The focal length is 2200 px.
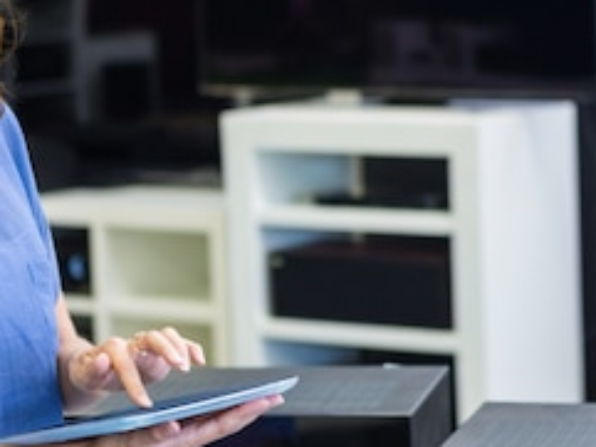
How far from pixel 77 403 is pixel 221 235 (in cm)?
238

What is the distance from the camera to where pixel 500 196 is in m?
3.73

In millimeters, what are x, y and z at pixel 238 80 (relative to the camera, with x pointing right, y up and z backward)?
(-111, 269, -4125)

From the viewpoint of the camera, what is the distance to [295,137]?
3.88 meters

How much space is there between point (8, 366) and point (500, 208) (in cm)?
217

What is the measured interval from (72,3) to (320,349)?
0.90 meters

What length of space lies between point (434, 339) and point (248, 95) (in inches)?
25.7

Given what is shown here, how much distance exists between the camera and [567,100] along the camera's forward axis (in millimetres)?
3808

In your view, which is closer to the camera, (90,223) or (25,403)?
(25,403)

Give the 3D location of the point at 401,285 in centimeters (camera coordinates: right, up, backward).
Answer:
(18, -11, -380)

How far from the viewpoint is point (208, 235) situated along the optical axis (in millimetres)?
4157

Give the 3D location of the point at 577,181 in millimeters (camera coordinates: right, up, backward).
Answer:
(509, 76, -3993)

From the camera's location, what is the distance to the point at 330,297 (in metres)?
3.90

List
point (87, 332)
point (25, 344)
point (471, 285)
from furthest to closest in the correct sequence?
point (87, 332) > point (471, 285) > point (25, 344)

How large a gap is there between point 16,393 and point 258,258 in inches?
92.4

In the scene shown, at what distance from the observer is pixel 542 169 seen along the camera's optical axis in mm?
3847

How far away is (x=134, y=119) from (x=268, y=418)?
7.89 ft

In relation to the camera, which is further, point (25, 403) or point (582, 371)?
point (582, 371)

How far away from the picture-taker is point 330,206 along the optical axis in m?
3.92

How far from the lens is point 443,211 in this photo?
12.5ft

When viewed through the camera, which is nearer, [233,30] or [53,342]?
[53,342]

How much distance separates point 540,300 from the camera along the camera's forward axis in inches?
152

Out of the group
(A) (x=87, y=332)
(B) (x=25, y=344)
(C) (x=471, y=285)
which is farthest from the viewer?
(A) (x=87, y=332)
